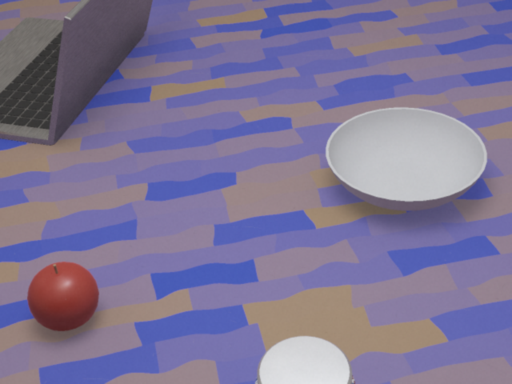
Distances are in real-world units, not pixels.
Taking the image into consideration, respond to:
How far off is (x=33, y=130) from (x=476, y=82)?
58.4 cm

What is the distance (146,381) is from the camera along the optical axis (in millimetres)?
745

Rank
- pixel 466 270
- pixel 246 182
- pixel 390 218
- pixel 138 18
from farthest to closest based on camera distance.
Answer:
pixel 138 18 > pixel 246 182 > pixel 390 218 > pixel 466 270

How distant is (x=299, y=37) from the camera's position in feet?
4.036

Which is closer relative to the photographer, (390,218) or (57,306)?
(57,306)

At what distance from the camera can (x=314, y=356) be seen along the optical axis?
609mm

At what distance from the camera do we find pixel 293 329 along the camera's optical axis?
783mm

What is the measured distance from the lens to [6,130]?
1056mm

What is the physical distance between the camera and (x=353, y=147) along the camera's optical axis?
97.0 centimetres

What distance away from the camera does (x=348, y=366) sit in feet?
1.966

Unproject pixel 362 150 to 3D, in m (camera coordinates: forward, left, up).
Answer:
(0.975, -0.126, 0.049)

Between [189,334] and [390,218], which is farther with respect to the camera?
[390,218]

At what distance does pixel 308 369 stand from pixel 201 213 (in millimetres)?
355

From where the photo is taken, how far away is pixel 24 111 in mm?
1090

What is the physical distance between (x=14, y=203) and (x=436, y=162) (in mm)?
492

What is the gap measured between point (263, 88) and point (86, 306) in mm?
461

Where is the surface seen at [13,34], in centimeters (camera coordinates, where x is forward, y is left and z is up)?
(126.4, 37.0, 24.0)
